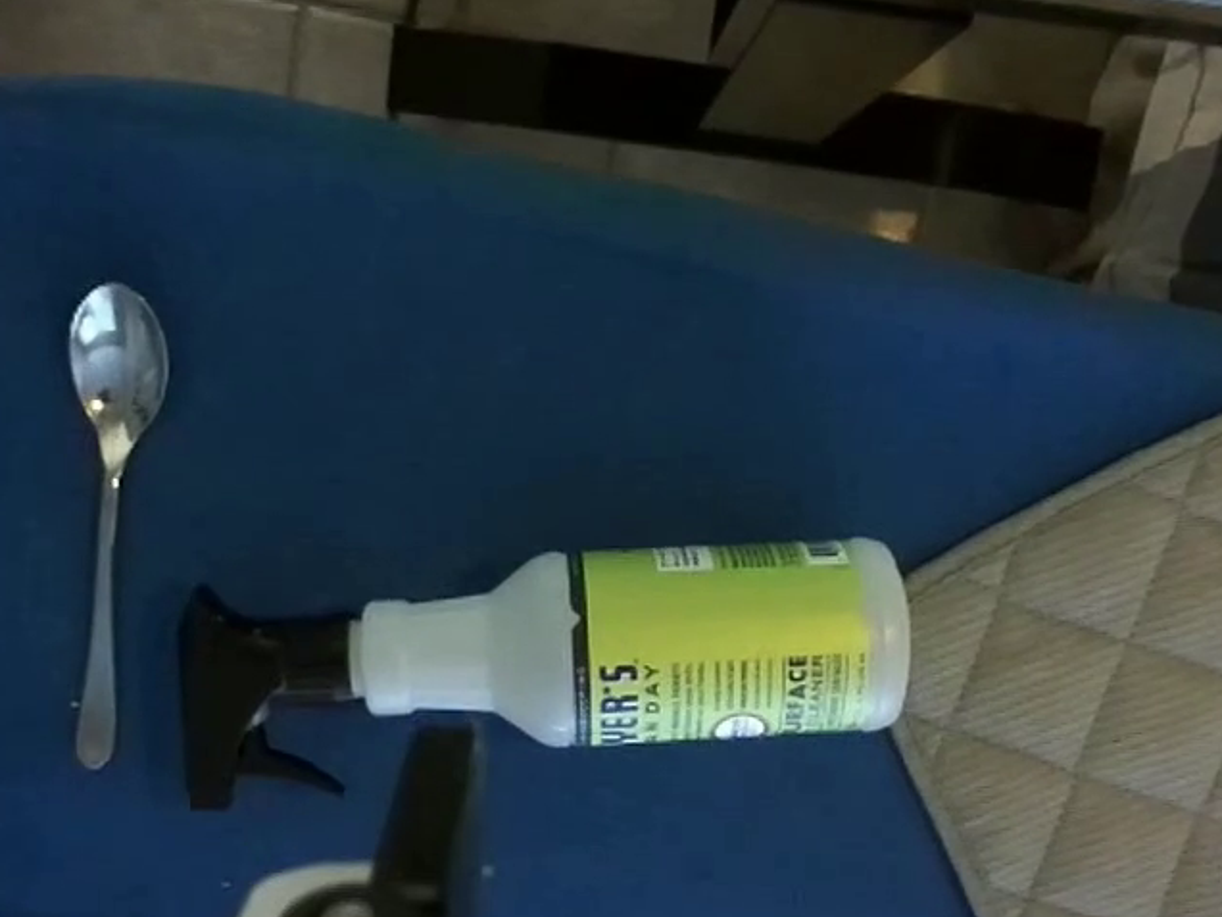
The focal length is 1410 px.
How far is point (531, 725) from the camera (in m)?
0.479
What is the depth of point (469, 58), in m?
1.294
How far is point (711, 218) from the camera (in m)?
0.513
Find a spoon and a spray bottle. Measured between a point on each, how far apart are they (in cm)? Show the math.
Spoon: pixel (116, 335), depth ~ 48.1 cm
Spray bottle: pixel (696, 643), depth ~ 46.6 cm
Difference in the image plane ~ 22.3 cm
Depth difference = 48.1 - 46.6 = 1.5 cm
Total distance = sqrt(difference in the image plane**2 + depth difference**2) = sqrt(22.3**2 + 1.5**2) = 22.4 cm
